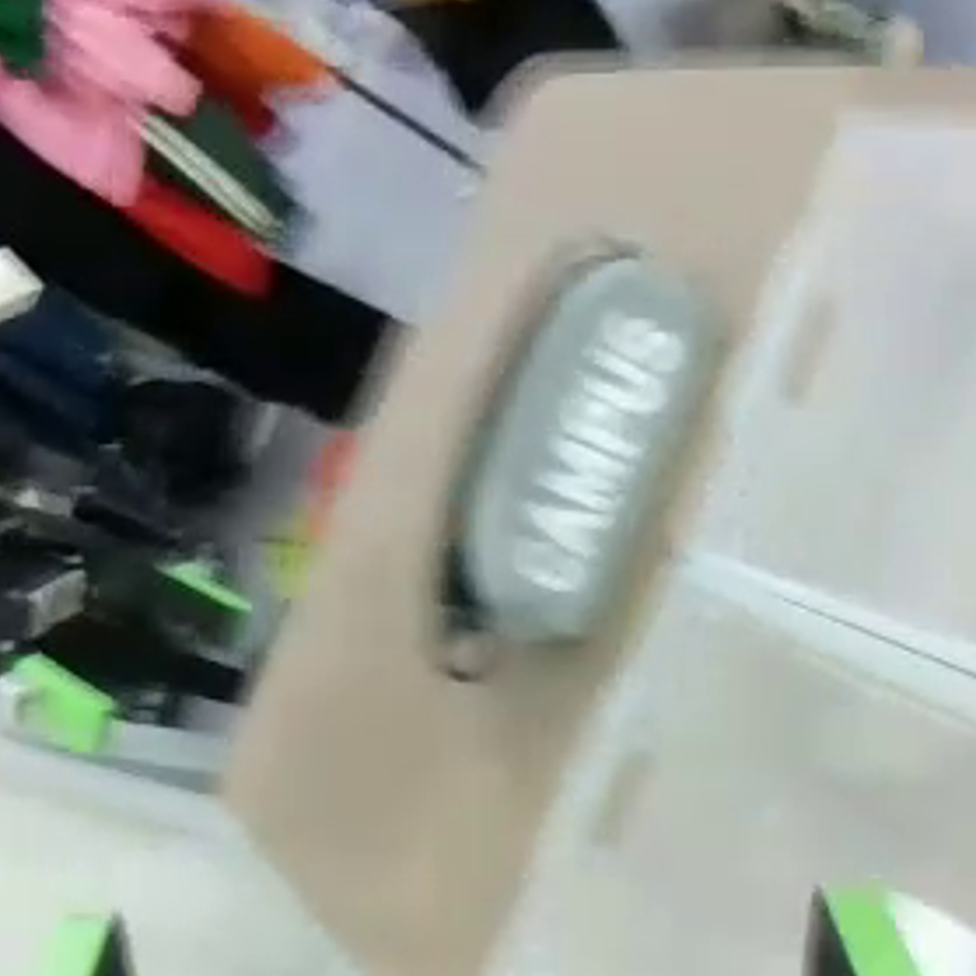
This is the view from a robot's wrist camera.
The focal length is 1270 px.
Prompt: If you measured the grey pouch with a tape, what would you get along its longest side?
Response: 25.5 cm

